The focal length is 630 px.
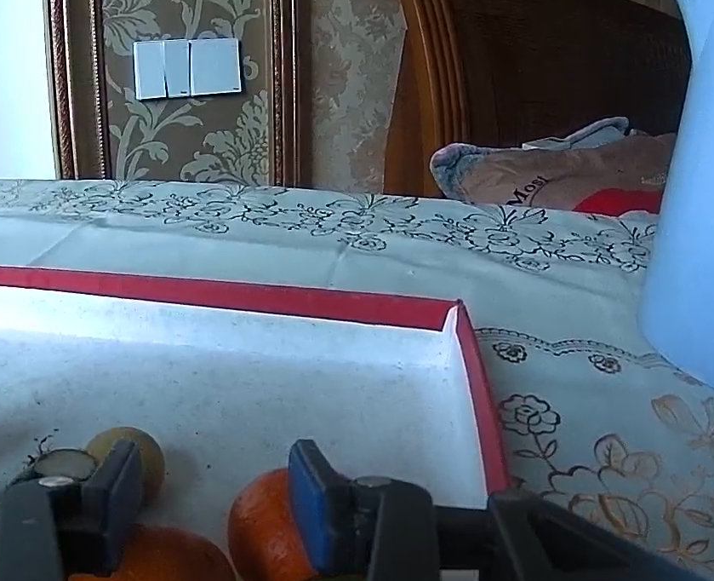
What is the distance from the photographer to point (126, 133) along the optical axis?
886 mm

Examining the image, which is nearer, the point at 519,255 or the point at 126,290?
the point at 126,290

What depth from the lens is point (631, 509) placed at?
217 mm

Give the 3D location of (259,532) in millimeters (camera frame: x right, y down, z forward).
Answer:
(-25, 66, 164)

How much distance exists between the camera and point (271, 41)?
0.982 metres

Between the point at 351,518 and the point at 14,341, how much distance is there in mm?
259

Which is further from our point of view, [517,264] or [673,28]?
[673,28]

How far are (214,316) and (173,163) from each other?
2.368 feet

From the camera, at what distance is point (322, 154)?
46.18 inches

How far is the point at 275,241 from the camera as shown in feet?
1.507

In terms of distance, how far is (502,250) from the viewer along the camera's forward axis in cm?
47.7

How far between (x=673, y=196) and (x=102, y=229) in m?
0.402

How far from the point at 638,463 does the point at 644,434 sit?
22 mm

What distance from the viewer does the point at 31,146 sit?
2.776 feet

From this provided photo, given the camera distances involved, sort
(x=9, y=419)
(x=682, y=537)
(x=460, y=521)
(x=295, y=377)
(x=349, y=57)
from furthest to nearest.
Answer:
(x=349, y=57), (x=295, y=377), (x=9, y=419), (x=682, y=537), (x=460, y=521)

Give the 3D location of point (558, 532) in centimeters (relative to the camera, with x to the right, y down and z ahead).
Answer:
(2.9, 3.3, 8.1)

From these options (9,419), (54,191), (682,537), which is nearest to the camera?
(682,537)

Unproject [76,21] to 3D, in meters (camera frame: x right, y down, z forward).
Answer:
(-0.379, -0.386, 0.776)

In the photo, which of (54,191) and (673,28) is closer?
(54,191)

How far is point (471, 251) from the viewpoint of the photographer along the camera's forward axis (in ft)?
1.519

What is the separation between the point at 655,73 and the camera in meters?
1.675

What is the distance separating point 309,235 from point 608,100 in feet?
4.356

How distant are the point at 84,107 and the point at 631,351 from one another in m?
0.790
